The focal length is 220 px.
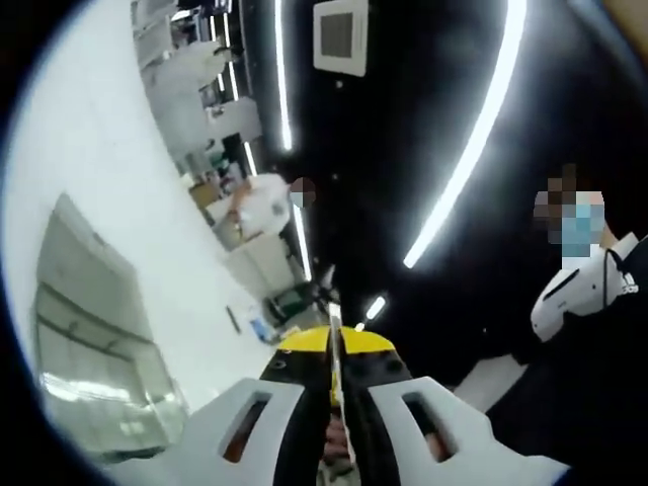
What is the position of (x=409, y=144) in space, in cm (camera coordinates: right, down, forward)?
(95.6, -113.5, 239.2)

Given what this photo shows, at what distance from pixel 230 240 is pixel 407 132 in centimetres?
228.3

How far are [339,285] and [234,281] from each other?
4.31 m

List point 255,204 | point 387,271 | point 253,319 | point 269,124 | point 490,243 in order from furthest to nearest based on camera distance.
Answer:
point 269,124 → point 387,271 → point 490,243 → point 255,204 → point 253,319

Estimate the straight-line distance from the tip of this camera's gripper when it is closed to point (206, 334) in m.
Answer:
0.42

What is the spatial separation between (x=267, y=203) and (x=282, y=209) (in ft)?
0.44

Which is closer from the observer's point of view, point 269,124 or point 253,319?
point 253,319

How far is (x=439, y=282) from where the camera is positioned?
303.5 centimetres

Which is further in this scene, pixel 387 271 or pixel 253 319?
pixel 387 271

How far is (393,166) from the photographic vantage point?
2775 mm

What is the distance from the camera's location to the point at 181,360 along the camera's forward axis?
0.23 m

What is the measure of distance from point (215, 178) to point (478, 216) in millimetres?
4445

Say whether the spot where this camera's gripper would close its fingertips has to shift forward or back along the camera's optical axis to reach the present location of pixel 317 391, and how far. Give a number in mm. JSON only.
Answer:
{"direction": "back", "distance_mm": 65}

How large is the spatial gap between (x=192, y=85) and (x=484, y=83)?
230.5 cm

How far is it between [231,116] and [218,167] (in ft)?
4.67

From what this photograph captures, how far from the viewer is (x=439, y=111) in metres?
1.83

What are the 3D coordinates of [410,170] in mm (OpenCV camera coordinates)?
(1014, -846, 2594)

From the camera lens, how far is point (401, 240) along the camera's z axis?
333.2 cm

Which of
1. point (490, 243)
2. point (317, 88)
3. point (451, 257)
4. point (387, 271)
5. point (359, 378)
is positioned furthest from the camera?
point (387, 271)

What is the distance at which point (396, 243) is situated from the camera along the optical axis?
11.318 ft

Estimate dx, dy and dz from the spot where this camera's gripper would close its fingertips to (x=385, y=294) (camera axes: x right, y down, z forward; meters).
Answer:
(1.107, 1.183, 4.200)

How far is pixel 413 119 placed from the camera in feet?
7.04

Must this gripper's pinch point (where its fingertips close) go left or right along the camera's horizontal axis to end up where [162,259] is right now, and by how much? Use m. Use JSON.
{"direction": "left", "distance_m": 0.372}

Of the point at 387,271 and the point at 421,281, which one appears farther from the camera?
the point at 387,271

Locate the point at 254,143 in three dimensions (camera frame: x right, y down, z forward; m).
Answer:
(-1.885, -2.224, 4.618)

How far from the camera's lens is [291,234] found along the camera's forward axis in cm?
506.9

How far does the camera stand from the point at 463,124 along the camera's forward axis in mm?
1711
